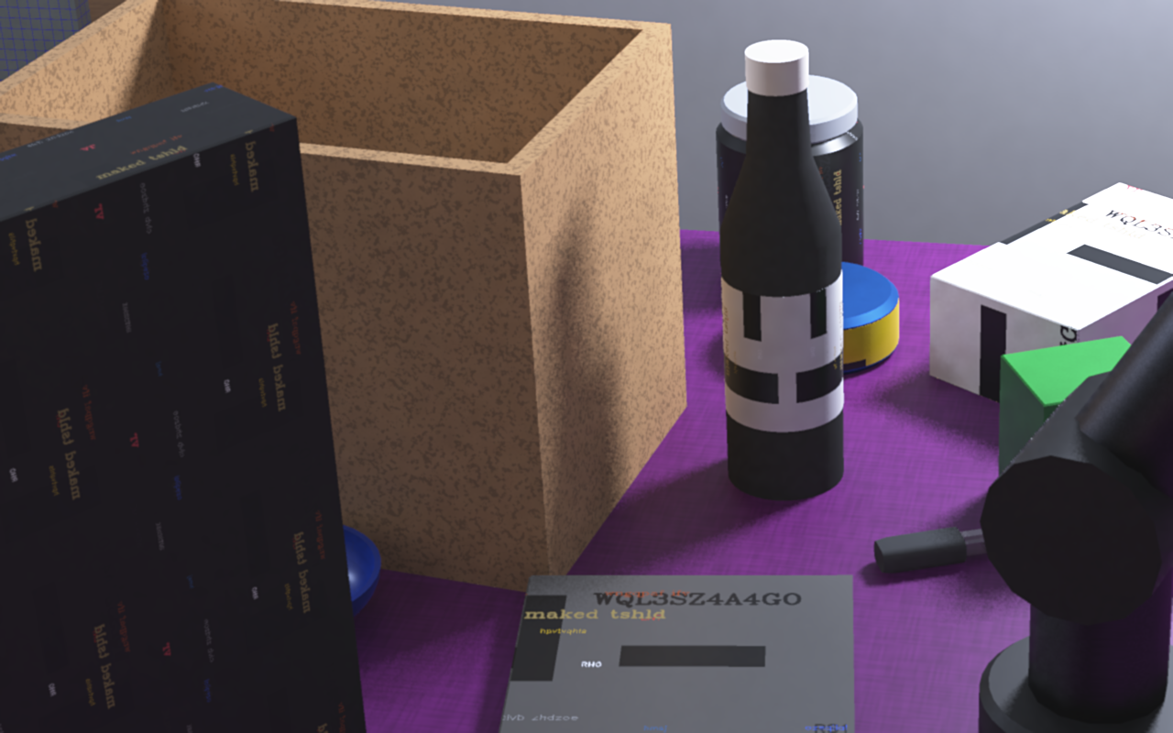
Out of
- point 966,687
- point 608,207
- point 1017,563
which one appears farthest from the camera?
point 608,207

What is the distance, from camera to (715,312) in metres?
1.503

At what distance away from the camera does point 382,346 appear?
1.207 metres

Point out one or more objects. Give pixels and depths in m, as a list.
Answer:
- box (1053, 287): 1.368 m

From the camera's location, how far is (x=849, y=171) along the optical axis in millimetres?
1487

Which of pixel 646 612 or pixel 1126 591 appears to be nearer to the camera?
pixel 1126 591

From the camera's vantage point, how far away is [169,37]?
140.3 cm

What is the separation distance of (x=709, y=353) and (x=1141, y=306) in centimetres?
24.6

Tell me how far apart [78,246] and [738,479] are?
1.603 feet

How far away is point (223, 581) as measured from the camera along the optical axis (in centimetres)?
100.9

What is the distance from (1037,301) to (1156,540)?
375 millimetres

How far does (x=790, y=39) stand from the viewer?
1.831 meters

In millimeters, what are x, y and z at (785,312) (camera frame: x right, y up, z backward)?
(98, 26, -1257)

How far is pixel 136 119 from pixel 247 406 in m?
0.117

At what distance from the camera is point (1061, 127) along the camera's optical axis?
5.942 feet

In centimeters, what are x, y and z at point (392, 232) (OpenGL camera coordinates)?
(-8.9, 6.1, -117.6)

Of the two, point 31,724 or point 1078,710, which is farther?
point 1078,710

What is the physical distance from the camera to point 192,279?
0.953 meters
